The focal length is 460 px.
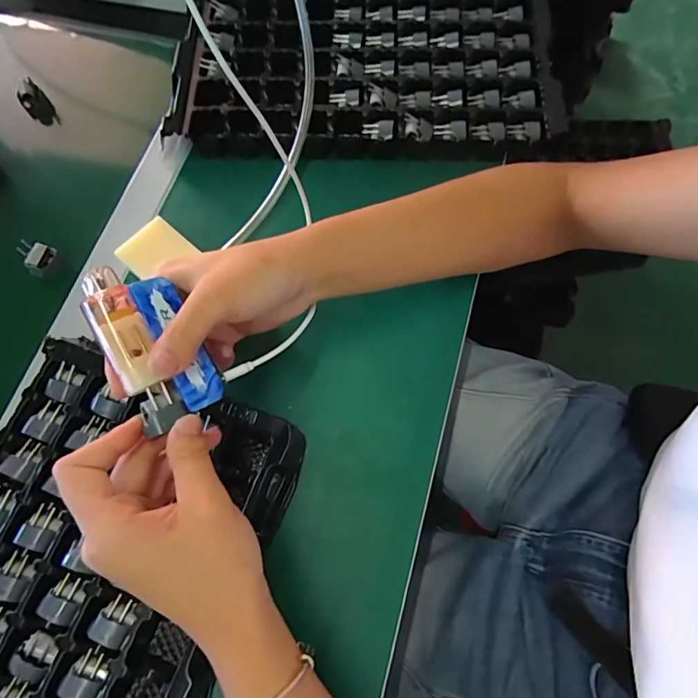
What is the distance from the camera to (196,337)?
0.250 metres

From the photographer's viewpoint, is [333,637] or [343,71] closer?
[333,637]

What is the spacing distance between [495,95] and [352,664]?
48.3 centimetres

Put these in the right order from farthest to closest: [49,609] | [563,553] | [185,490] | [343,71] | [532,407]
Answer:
[532,407] → [343,71] → [563,553] → [49,609] → [185,490]

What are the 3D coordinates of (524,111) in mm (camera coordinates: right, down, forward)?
(160, -217, 428)

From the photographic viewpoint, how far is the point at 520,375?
0.522 metres

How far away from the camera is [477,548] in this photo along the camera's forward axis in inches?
18.87

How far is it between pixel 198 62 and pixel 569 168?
36.4 centimetres

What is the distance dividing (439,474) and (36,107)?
0.590 meters

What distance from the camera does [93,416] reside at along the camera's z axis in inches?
13.41

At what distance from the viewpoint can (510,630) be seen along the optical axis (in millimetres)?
406

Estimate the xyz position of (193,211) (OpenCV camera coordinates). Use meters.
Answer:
(-0.147, -0.128, 0.434)

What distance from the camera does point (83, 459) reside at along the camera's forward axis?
8.83 inches

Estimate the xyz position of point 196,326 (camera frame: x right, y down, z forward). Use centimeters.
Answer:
(-8.3, -1.2, 24.9)

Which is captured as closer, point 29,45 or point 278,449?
point 278,449

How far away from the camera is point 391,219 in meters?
0.316

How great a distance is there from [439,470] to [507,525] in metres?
0.101

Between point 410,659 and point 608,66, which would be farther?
point 608,66

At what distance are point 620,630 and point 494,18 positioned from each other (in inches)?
22.17

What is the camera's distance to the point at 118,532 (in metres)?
0.215

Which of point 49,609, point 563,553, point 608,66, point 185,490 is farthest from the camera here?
point 608,66

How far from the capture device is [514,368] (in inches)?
20.78

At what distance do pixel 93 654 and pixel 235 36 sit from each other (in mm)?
545
